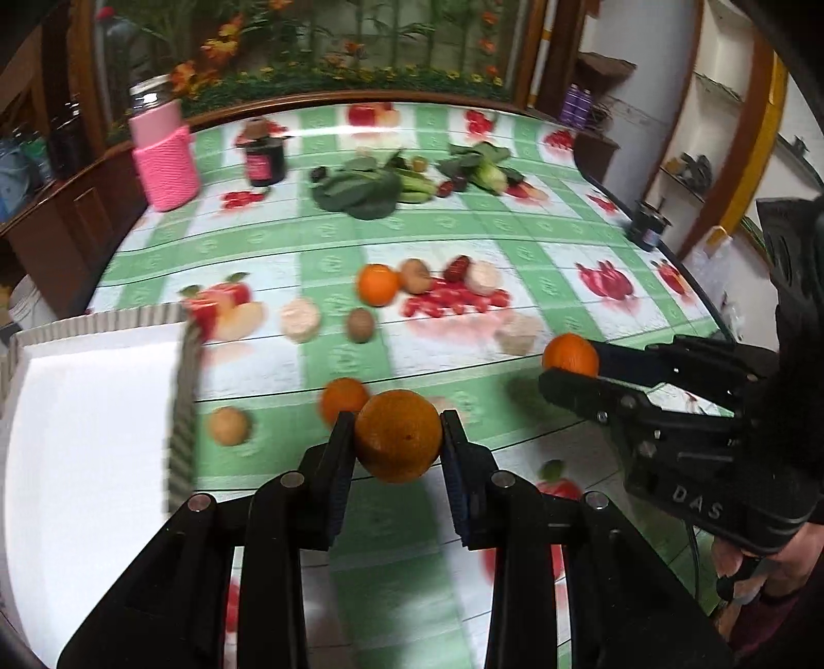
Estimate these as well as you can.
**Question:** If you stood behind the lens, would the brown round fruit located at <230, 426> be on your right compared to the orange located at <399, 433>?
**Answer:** no

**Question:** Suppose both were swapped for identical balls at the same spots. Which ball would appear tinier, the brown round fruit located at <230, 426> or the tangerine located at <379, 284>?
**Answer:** the tangerine

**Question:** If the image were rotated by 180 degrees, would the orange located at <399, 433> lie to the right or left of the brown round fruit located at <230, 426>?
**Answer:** left

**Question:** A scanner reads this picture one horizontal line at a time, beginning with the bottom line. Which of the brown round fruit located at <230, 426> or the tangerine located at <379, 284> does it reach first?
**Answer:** the brown round fruit

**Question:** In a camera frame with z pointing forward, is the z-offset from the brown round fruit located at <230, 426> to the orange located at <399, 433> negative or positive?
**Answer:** negative

